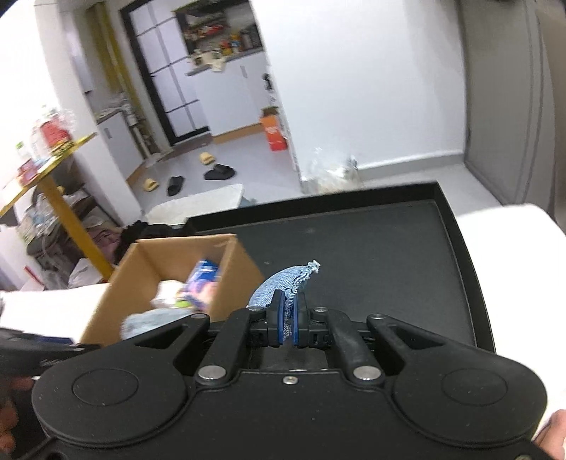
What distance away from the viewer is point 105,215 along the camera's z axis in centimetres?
123.8

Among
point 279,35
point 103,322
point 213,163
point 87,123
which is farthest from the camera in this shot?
point 213,163

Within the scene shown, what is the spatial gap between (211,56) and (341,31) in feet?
4.844

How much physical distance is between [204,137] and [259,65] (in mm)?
1028

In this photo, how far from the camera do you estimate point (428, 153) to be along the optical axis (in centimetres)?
111.5

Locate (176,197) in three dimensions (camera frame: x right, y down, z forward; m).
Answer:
(-0.749, -0.235, 1.598)

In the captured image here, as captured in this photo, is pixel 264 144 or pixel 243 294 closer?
pixel 243 294

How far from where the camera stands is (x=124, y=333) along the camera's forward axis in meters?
0.230

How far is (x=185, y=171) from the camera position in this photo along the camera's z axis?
191.2cm

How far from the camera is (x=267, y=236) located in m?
0.366

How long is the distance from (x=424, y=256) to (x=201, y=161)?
1.934 meters

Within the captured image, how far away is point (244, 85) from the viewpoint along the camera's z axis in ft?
6.173

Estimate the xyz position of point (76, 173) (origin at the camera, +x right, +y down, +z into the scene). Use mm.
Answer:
(-1061, -297, 958)

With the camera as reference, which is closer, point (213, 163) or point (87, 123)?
point (87, 123)

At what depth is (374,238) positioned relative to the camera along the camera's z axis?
309mm

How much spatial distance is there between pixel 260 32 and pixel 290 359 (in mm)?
1049

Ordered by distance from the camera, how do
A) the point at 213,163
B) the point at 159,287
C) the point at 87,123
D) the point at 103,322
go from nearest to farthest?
the point at 103,322 < the point at 159,287 < the point at 87,123 < the point at 213,163

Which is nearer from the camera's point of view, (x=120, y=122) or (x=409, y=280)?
(x=409, y=280)

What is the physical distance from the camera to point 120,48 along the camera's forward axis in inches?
71.60

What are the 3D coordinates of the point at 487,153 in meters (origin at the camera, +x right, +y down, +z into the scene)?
(0.875, -0.358, 0.896)

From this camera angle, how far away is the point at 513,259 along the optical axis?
216 millimetres

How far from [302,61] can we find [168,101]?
83.51 inches

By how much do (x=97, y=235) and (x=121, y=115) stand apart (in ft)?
5.117
